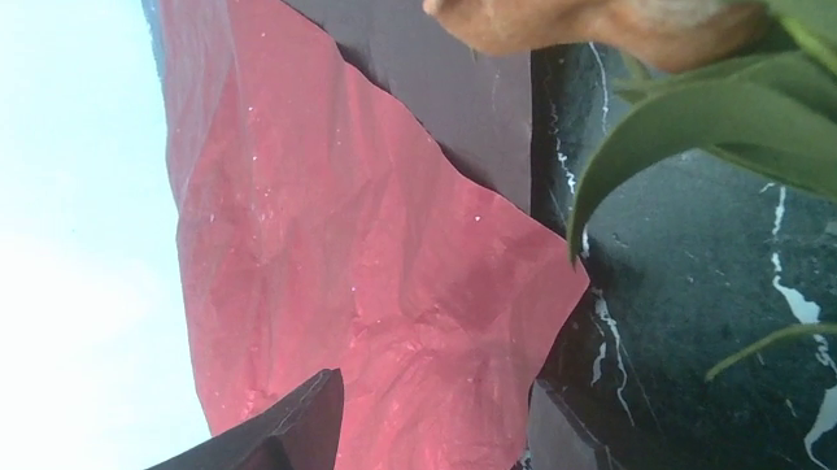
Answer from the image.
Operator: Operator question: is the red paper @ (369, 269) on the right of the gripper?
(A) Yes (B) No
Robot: (B) No
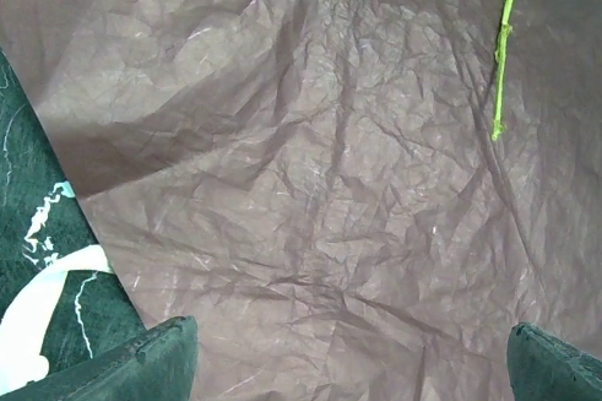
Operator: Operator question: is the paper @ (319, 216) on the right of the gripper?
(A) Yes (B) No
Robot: (B) No
